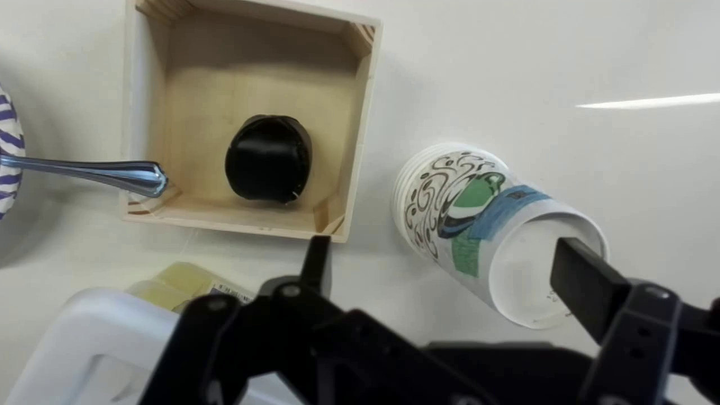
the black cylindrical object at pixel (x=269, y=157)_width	5.1 centimetres.
